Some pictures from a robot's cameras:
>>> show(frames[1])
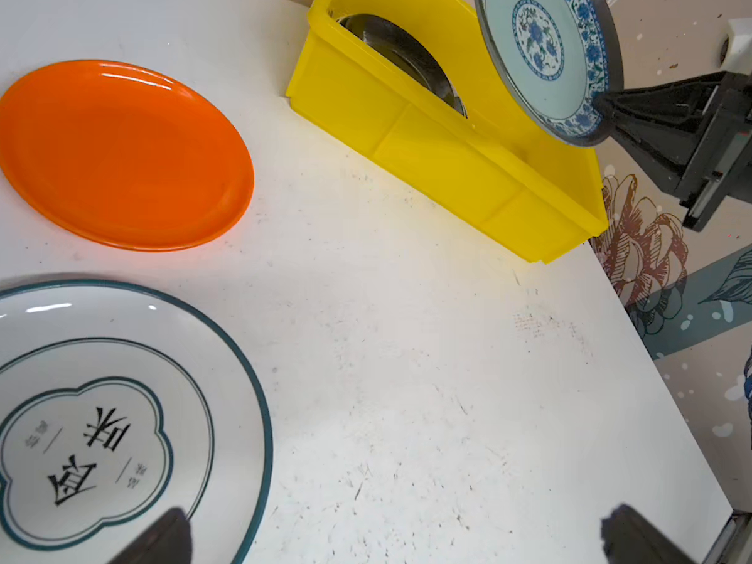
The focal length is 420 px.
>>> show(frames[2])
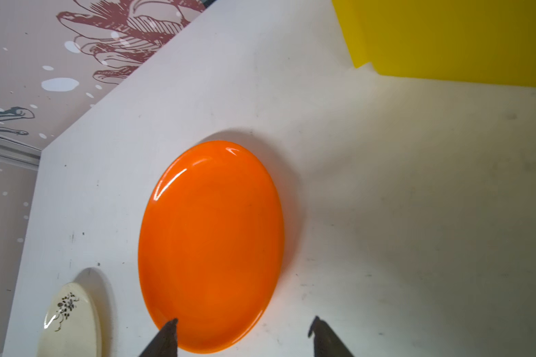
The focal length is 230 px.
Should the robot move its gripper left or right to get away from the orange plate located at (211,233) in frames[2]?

Right.

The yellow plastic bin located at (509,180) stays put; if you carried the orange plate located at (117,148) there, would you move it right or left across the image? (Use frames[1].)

Right.

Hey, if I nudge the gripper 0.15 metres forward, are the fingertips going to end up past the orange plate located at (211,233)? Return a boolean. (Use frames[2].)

True

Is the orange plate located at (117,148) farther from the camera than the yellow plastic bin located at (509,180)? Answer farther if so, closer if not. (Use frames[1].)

Closer.

